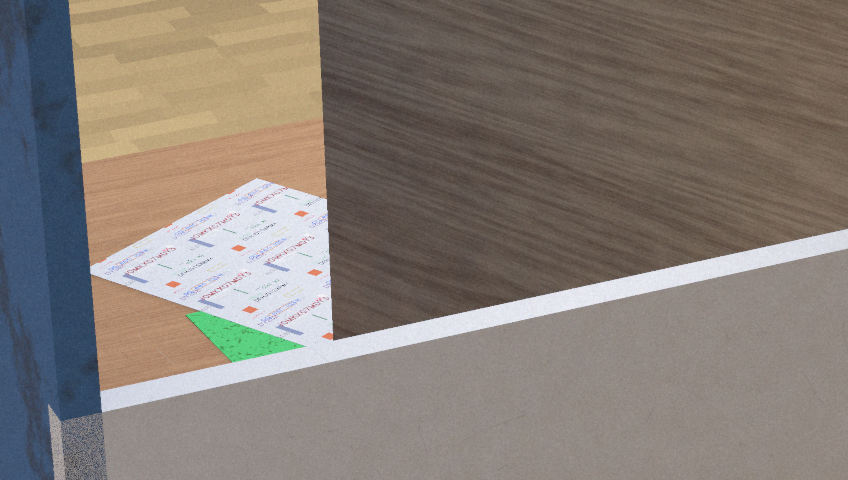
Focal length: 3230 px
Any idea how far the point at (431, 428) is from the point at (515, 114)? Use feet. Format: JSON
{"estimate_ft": 1.6}
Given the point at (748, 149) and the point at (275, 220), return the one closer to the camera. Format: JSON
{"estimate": "point at (748, 149)"}
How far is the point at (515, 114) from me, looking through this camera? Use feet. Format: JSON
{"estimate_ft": 6.6}
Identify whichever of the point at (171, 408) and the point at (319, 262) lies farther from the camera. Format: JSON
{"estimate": "point at (319, 262)"}
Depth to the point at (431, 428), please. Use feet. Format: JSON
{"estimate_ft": 5.1}
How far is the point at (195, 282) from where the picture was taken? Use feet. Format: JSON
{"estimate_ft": 8.1}
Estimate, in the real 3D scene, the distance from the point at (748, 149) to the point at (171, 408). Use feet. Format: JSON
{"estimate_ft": 1.6}
